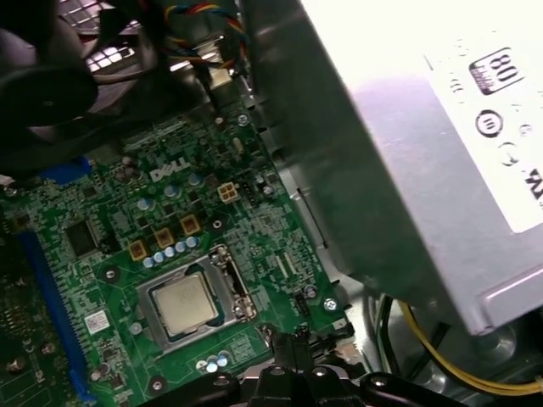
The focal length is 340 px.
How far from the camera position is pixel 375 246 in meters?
0.114

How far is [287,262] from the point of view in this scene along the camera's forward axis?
215mm

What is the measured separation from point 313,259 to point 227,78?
123 mm

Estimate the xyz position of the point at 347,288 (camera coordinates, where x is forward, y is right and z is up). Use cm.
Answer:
(22.2, 5.1, -5.3)

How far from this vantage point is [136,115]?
0.548ft

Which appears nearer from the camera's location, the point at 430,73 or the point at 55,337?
the point at 430,73

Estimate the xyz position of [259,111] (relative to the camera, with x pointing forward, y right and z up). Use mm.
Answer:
(232, -8, 67)

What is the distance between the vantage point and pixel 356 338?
0.715 ft

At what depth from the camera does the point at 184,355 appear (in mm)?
209

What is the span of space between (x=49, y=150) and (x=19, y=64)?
0.200ft

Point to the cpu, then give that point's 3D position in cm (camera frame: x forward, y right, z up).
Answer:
(185, 303), at (20.6, -5.2, -5.9)

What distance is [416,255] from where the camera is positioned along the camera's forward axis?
0.083 metres

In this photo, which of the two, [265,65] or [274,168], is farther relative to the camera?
[274,168]

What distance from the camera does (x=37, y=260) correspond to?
0.208 meters

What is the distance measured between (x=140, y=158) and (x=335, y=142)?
15.9 centimetres

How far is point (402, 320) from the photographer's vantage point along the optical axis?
0.724ft

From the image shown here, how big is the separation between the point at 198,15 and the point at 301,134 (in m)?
0.082

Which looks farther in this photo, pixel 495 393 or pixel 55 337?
pixel 55 337

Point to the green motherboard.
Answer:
(128, 220)
